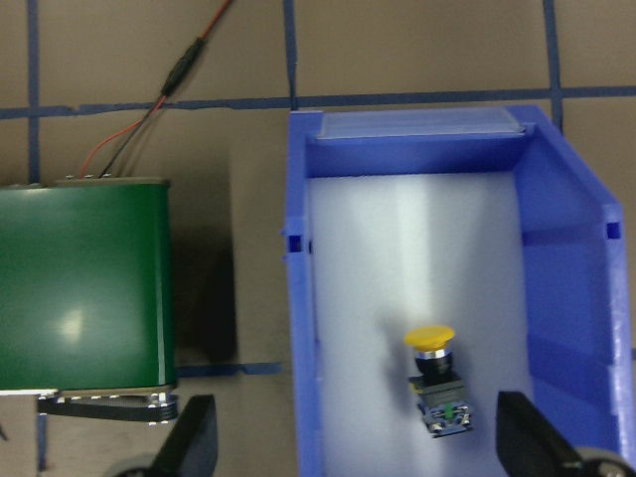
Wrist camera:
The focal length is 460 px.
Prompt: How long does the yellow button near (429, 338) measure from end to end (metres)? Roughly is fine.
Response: About 0.04 m, I think.

